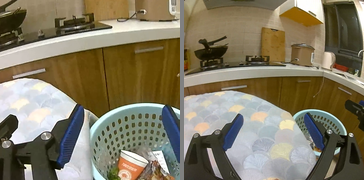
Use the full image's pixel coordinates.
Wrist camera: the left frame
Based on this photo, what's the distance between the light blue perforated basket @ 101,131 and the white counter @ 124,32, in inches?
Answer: 14.2 in
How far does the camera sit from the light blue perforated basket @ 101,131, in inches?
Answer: 14.2 in
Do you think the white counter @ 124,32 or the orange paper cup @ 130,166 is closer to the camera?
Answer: the orange paper cup
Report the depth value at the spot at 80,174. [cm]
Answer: 20.4 cm
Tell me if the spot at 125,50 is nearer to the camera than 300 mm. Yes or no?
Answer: no
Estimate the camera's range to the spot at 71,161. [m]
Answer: 0.226 m
